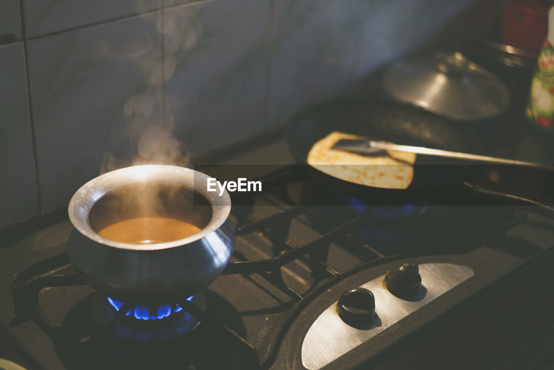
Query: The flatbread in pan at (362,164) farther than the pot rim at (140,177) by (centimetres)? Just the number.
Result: 24.3
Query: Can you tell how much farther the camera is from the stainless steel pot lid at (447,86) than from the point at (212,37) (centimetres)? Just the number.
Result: 18.9
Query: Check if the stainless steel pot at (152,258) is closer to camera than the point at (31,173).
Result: yep
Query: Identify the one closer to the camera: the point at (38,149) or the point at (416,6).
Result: point at (38,149)
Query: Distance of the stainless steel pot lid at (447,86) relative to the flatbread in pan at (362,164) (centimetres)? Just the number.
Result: 23.5
